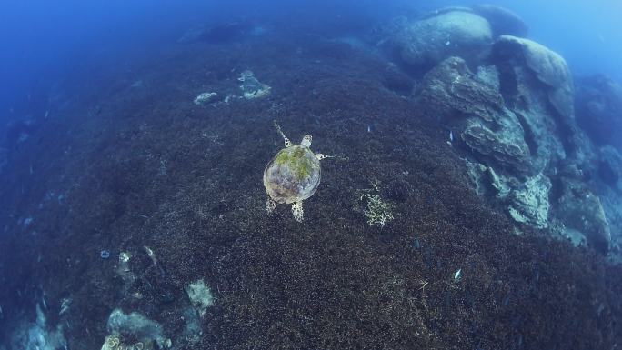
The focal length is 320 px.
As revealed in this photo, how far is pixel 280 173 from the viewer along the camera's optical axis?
28.5 feet

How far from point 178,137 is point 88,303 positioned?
714cm

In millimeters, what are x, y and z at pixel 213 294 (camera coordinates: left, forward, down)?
(2366, 7730, 2883)

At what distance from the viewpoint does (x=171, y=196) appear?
10914 millimetres

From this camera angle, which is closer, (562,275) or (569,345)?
(569,345)

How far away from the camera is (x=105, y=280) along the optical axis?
975 cm

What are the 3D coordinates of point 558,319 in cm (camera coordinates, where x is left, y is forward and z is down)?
(-592, 763, 345)

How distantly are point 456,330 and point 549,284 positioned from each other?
11.8 feet

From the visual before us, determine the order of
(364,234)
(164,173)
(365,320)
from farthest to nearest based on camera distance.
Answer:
(164,173) > (364,234) > (365,320)

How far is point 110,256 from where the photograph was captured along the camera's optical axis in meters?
10.3

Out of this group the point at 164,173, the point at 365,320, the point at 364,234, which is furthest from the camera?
the point at 164,173

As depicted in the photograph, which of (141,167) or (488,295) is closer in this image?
(488,295)

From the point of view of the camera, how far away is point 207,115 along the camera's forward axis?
52.1 feet

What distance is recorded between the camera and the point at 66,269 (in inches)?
447

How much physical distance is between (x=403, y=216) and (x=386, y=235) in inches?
33.1

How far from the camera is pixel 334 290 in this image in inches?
282

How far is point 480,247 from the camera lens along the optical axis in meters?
8.74

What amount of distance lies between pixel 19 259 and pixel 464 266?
58.1 feet

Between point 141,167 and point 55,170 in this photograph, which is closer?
point 141,167

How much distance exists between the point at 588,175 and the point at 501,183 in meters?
9.14

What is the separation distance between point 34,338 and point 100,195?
5527 millimetres

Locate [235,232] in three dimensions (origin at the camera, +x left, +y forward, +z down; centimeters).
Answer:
(203, 866, 155)

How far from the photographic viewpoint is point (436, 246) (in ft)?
27.3
